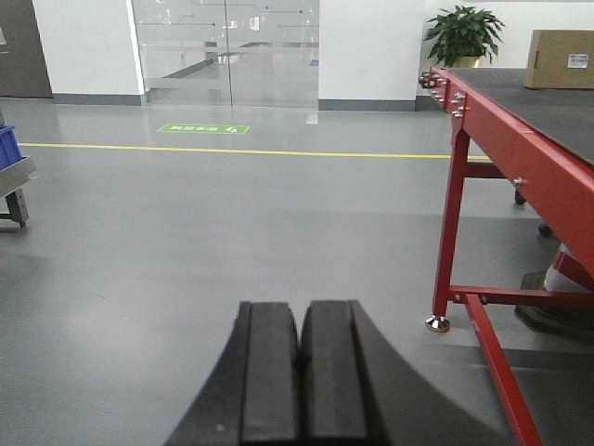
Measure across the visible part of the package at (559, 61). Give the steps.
Physical span ≈ 15.8 cm
Endpoints: (559, 30), (559, 87)
Span in the image = 87 - 30 = 57 px
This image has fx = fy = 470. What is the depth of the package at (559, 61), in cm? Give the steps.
Distance = focal length * physical span / span in the image = 470 * 15.8 / 57 = 130.3 cm
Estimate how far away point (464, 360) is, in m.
1.41
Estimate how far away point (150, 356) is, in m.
1.43
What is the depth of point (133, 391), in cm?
130.4
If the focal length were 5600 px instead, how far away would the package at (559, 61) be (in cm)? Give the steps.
Distance = focal length * physical span / span in the image = 5600 * 15.8 / 57 = 1552.3 cm
